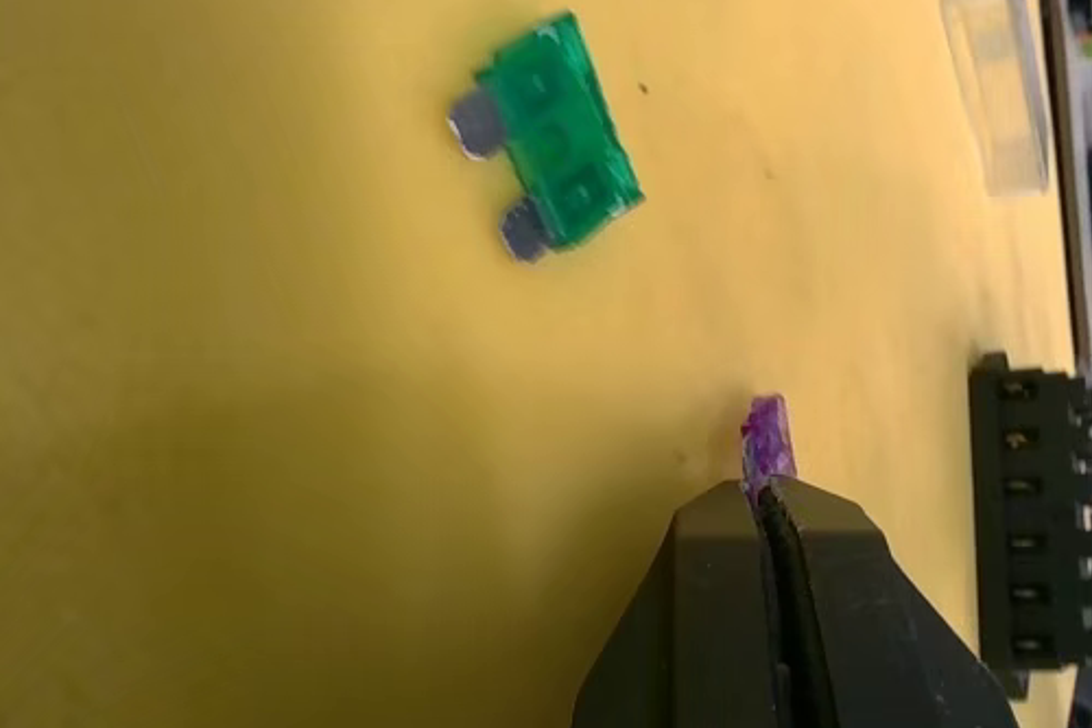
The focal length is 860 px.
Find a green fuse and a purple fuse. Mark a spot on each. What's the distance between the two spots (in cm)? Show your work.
Green fuse: at (547, 136), depth ≈ 8.0 cm
Purple fuse: at (765, 444), depth ≈ 11.2 cm
Difference across the image ≈ 3.8 cm
Depth difference = 11.2 - 8.0 = 3.2 cm
Distance = √(difference across the image² + depth difference²) = √(3.8² + 3.2²) = 5.0 cm
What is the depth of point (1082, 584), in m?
0.241
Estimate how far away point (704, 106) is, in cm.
11.4
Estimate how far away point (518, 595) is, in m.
0.075
